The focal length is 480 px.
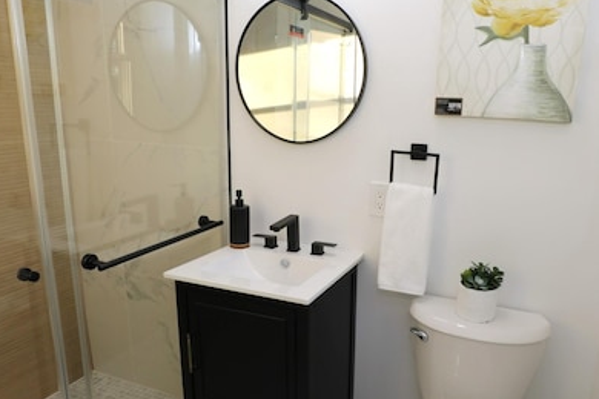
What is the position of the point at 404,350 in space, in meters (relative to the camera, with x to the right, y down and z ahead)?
(0.42, 0.60, 1.82)

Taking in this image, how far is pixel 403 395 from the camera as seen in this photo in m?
1.85

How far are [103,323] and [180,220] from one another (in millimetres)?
495

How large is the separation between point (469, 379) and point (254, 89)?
4.31ft

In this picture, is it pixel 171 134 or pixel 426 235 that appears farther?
pixel 171 134

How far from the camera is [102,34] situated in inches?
68.2

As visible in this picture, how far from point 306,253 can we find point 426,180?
53cm

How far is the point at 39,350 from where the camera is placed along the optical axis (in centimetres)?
194

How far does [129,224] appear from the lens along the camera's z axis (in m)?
1.86

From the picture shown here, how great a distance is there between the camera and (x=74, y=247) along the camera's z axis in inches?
63.8

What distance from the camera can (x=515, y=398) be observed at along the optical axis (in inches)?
57.5

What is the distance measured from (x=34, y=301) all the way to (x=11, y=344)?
0.22 m

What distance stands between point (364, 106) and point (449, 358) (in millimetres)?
920

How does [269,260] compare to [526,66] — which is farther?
[269,260]

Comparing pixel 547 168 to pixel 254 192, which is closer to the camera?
pixel 547 168

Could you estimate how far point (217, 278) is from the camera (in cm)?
158

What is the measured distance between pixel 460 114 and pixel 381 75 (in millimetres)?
310

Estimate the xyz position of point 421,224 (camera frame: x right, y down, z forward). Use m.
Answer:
(0.42, 0.09, 1.60)

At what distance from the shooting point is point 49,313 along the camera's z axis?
1.58m

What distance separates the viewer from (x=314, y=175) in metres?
1.86

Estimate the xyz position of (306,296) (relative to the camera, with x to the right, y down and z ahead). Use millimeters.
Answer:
(24, 294, 1418)
